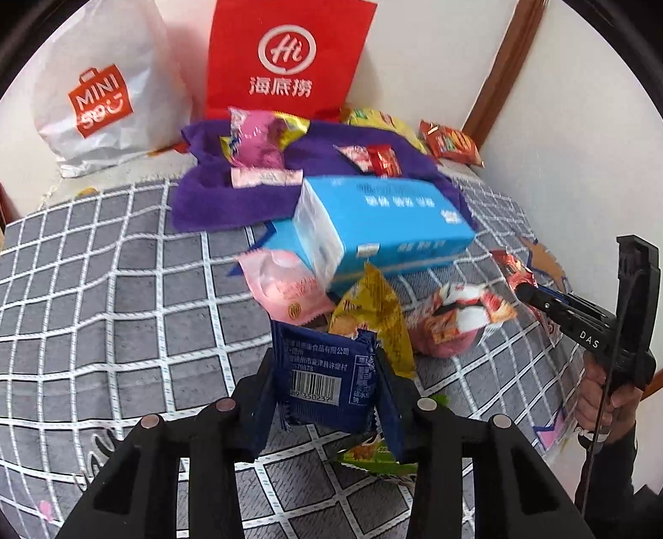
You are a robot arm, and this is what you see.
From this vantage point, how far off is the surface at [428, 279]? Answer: 0.252 m
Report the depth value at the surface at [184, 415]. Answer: 0.121 m
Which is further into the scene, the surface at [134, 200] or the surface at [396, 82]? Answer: the surface at [396, 82]
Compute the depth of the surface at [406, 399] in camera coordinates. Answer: 0.077 m
